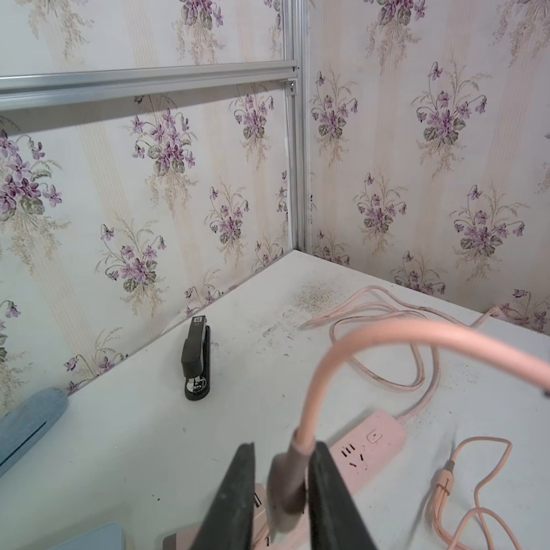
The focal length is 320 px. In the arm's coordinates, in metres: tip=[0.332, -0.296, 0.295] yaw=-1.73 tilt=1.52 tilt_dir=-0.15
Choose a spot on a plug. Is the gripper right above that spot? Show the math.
Plug: at (286, 484)
Going straight down, the gripper lands at: (283, 458)
Offset right in the image ≈ 0.001 m
Offset up in the image ≈ -0.006 m
Image right, in the arm's axes = (cos(yaw), sin(yaw)) = (cos(-1.73), sin(-1.73)) = (-0.159, -0.987)
Image up, in the arm's axes = (-sin(yaw), cos(yaw)) = (0.987, -0.159)
Move = offset right · image right + offset up · image up = 0.001 · (-0.159, -0.987) + (-0.006) · (0.987, -0.159) = (-0.006, 0.000) m
Goal = tip + move = (0.332, -0.296) + (-0.006, 0.000) = (0.326, -0.296) m
Distance to move = √((-0.006)² + 0.000²) = 0.006 m
Lined up (within 0.02 m)? 0.006 < 0.02, so yes
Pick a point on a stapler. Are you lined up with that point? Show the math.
Stapler: at (196, 361)
Going straight down, the gripper lands at: (283, 458)
Offset right in the image ≈ -0.141 m
Offset up in the image ≈ 0.277 m
Image right, in the arm's axes = (cos(yaw), sin(yaw)) = (cos(-1.73), sin(-1.73)) = (-0.159, -0.987)
Image up, in the arm's axes = (-sin(yaw), cos(yaw)) = (0.987, -0.159)
Move = offset right · image right + offset up · image up = -0.141 · (-0.159, -0.987) + 0.277 · (0.987, -0.159) = (0.296, 0.095) m
Goal = tip + move = (0.332, -0.296) + (0.296, 0.095) = (0.628, -0.201) m
Distance to move = √(0.296² + 0.095²) = 0.311 m
Lined up (within 0.02 m)? 0.311 ≥ 0.02, so no
